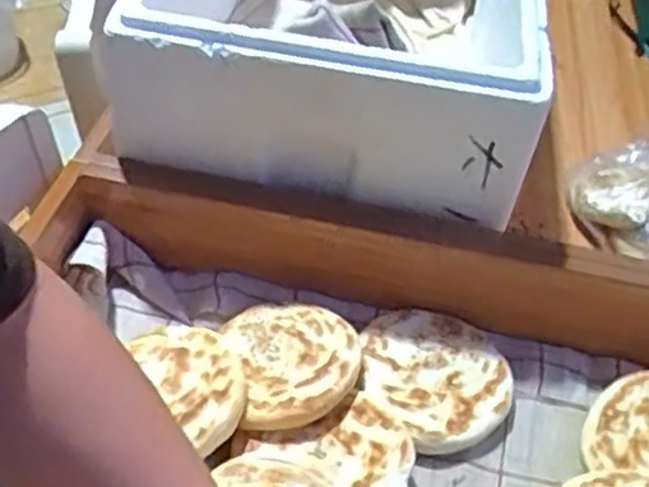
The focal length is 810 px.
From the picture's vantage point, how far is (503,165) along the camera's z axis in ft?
2.102

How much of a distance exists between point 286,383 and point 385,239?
141 mm

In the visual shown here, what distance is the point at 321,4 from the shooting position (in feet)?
1.973

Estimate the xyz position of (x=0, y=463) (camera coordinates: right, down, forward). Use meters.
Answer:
(-0.144, 0.098, 0.353)

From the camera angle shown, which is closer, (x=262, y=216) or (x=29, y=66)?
(x=262, y=216)

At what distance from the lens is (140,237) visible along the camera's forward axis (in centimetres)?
68.9

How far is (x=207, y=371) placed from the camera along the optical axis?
0.584 m

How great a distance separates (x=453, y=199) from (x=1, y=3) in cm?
164.0

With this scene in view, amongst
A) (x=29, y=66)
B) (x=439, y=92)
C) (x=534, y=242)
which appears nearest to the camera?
(x=439, y=92)

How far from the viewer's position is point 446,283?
0.669 metres

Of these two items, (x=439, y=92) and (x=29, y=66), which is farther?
(x=29, y=66)

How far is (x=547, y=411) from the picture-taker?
66.0cm

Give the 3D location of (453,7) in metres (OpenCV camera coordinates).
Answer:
(0.162, -0.298, 1.029)

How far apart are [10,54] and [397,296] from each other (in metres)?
1.641

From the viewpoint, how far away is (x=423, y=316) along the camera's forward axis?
0.683 m

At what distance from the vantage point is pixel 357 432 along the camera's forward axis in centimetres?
58.2

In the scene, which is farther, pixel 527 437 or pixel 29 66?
pixel 29 66

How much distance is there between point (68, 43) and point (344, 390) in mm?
393

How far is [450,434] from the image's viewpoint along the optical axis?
0.607 m

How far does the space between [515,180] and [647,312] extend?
152 mm

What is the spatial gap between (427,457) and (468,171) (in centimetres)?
22.3

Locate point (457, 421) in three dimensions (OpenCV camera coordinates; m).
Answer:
(0.100, 0.134, 0.616)

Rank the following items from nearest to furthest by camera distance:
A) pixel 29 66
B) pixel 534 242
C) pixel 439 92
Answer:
pixel 439 92 → pixel 534 242 → pixel 29 66
